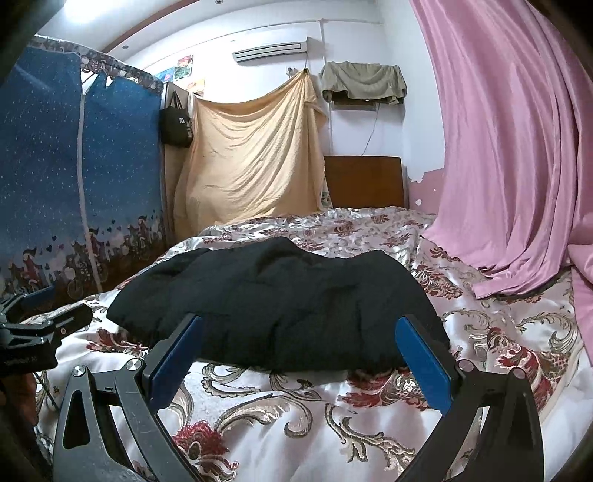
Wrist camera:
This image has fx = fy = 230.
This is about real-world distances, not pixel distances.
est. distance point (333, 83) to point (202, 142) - 126.3 cm
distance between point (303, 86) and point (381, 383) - 223.8 cm
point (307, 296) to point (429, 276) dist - 37.1 cm
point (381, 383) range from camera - 23.1 cm
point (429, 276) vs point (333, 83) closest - point (429, 276)
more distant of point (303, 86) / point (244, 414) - point (303, 86)
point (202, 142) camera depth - 163.9 cm
